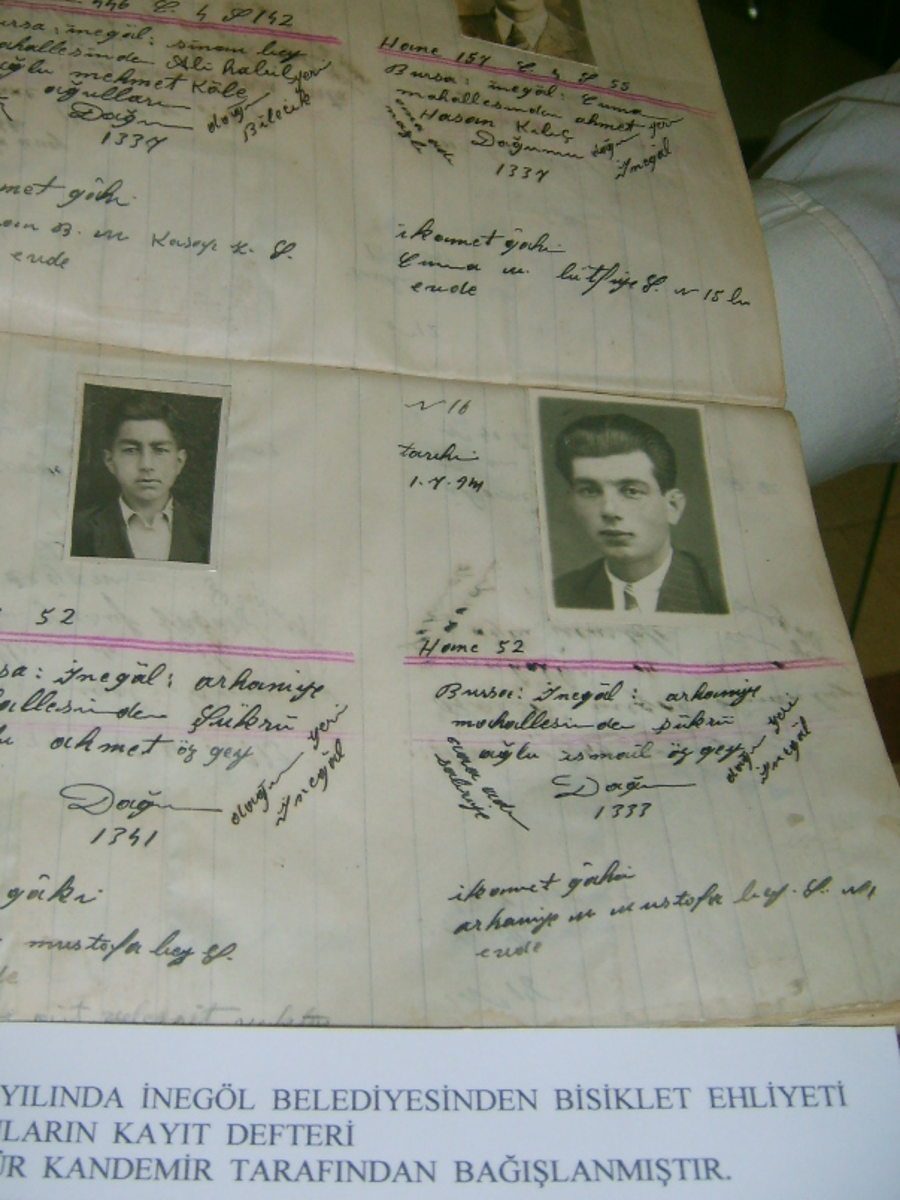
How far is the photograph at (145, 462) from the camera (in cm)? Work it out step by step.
Endpoints: (152, 390), (139, 559)
Physical span ≈ 3.4 cm
Span in the image = √((152 − 139)² + (559 − 390)²) = 169 px
Focal length ≈ 1540 px
Distance = focal length × physical span ÷ span in the image = 1540 × 3.4 ÷ 169 = 31.0 cm
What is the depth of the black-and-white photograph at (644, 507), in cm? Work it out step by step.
Endpoints: (634, 404), (634, 620)
Physical span ≈ 4.6 cm
Span in the image = 620 − 404 = 216 px
Distance = focal length × physical span ÷ span in the image = 1540 × 4.6 ÷ 216 = 32.8 cm
